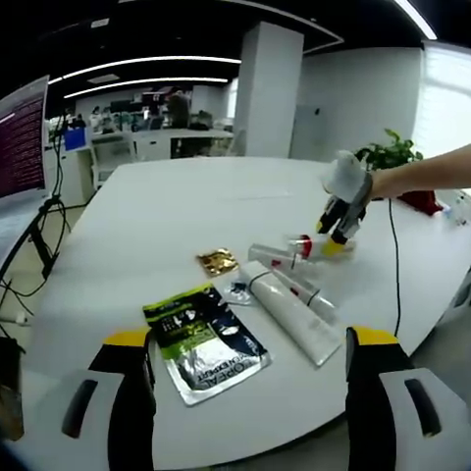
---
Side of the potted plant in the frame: right.
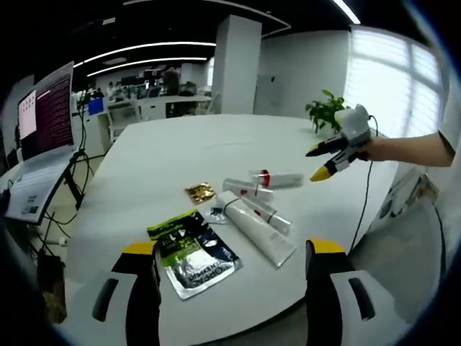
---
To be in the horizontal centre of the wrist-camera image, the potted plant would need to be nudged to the left.
